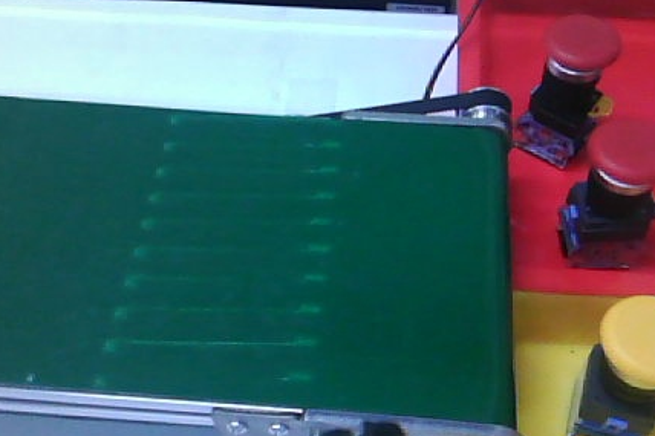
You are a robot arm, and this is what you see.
The red button at (582, 42) is approximately 0.036 m in width.
Relative to the camera, the yellow button at (654, 343) sits at a depth of 0.280 m.
The range from the camera to the red button at (582, 42) is 0.376 m.
